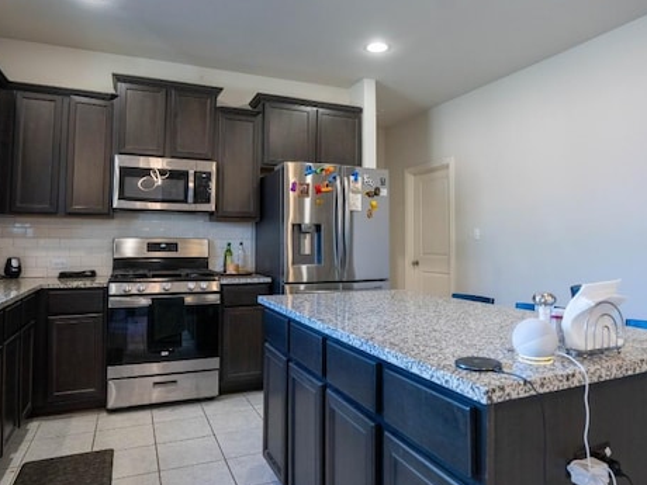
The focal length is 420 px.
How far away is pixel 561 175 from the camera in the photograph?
145 inches

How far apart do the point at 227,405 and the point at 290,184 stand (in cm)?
177

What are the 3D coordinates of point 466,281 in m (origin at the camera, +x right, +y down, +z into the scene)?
(1.50, 0.42, 4.63)

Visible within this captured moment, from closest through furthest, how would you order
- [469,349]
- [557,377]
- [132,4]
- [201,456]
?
[557,377]
[469,349]
[201,456]
[132,4]

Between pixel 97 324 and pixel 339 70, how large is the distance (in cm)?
301

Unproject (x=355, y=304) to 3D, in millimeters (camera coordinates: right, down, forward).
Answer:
(140, 285, 1972)

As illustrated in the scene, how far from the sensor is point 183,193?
11.2 ft

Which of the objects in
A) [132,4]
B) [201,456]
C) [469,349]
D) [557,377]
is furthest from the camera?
[132,4]

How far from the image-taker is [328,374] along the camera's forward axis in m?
1.55

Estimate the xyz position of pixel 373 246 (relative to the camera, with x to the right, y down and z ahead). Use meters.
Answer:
(0.42, 0.04, 3.68)

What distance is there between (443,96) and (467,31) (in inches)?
56.2

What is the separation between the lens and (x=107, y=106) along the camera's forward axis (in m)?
3.26

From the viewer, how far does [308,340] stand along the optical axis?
66.8 inches

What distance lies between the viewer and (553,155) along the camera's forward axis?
148 inches

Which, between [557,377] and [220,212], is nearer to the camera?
[557,377]

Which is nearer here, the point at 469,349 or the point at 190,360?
the point at 469,349

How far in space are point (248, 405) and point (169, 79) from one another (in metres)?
2.89

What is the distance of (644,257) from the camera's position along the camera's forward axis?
3.10 m

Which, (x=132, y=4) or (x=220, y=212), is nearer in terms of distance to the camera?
(x=132, y=4)

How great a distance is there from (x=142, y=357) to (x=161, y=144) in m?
1.67

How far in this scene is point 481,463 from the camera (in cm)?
92

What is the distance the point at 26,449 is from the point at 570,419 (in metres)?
2.76

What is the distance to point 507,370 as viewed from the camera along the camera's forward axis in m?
0.98
